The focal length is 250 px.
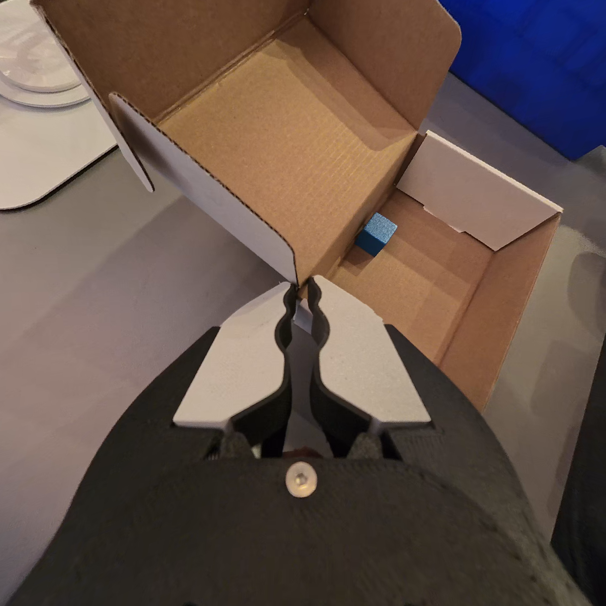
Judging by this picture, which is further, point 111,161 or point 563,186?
point 563,186

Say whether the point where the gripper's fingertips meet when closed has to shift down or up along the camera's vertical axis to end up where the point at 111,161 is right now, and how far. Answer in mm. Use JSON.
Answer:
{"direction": "up", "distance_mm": 98}

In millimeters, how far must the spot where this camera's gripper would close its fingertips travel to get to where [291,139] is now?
82

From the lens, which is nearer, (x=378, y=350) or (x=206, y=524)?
(x=206, y=524)

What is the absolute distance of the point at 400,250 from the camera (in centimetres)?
20.6

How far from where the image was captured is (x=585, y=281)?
0.233 metres

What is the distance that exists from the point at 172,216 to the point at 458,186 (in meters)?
0.215

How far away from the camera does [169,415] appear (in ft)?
0.210

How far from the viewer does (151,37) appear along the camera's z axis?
0.323 feet

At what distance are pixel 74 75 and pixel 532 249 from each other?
1.189ft

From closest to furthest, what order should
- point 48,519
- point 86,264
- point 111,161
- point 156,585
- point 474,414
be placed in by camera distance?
1. point 156,585
2. point 474,414
3. point 48,519
4. point 86,264
5. point 111,161

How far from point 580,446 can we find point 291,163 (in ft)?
0.926

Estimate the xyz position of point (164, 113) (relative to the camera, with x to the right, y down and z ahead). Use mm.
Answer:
(-67, -91, 123)

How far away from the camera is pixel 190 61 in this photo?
0.117 metres

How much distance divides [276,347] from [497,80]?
380 millimetres

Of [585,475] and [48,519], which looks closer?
[48,519]

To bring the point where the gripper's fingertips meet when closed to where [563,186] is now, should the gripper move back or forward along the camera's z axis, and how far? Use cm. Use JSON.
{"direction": "forward", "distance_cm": 12.3}

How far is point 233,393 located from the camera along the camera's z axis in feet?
0.229

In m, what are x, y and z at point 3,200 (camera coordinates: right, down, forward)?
(-0.199, -0.068, 0.169)

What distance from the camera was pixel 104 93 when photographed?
0.096m

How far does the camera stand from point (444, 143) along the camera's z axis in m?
0.175

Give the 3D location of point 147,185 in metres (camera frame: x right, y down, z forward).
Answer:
(-0.079, -0.060, 0.128)

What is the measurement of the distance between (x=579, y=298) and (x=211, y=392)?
31.4 centimetres

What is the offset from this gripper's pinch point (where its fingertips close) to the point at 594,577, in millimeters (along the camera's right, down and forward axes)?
(182, 182, 16)

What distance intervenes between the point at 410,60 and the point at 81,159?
23.2 centimetres

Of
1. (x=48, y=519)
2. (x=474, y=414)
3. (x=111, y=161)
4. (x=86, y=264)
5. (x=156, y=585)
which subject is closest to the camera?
(x=156, y=585)

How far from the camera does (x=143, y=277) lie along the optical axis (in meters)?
0.172
